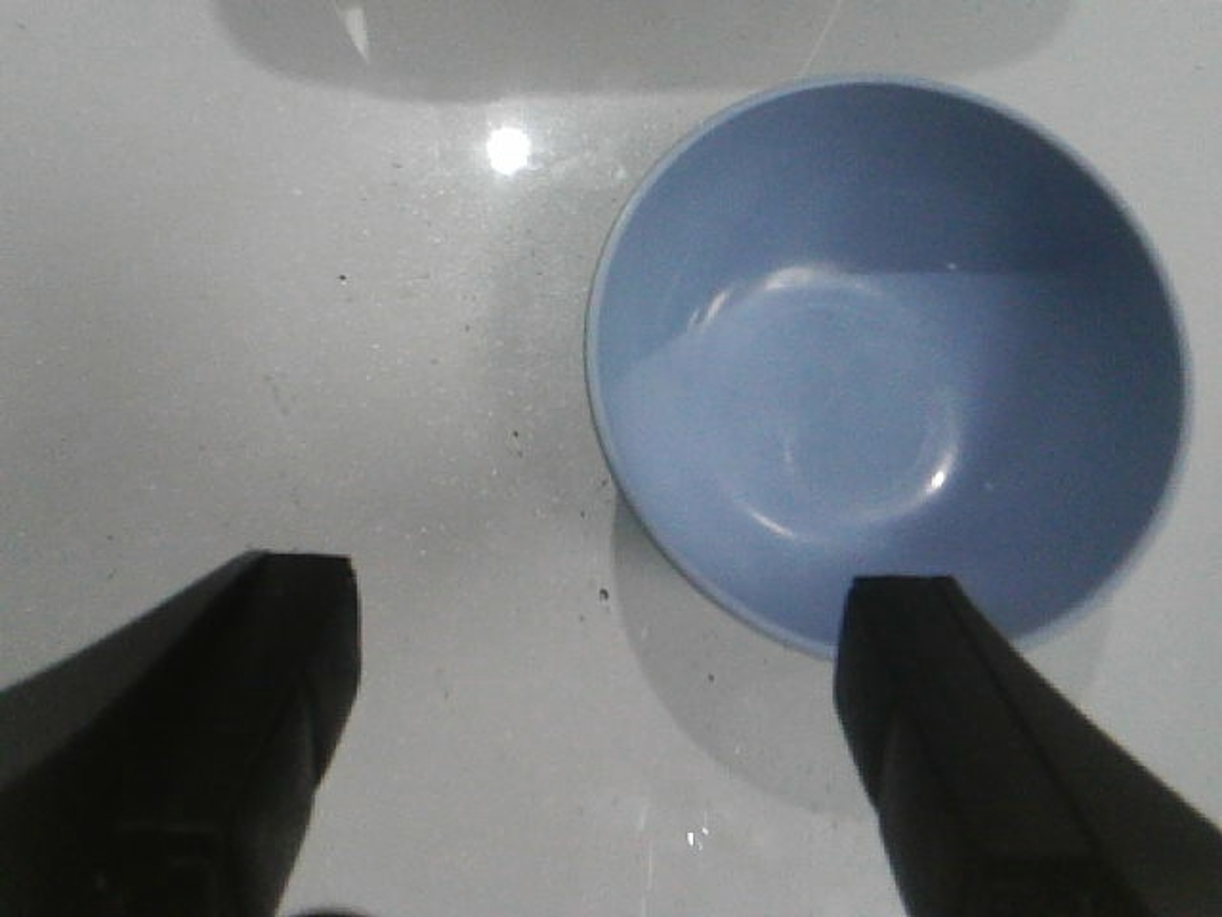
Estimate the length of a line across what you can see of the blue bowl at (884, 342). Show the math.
Actual size ≈ 13.4 cm
Edge pixels: (588, 387), (1176, 336)
Apparent size = √((1176 - 588)² + (387 - 336)²) = 590 px
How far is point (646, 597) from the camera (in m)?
0.254
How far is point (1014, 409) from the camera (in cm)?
25.1
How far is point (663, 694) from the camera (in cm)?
24.8
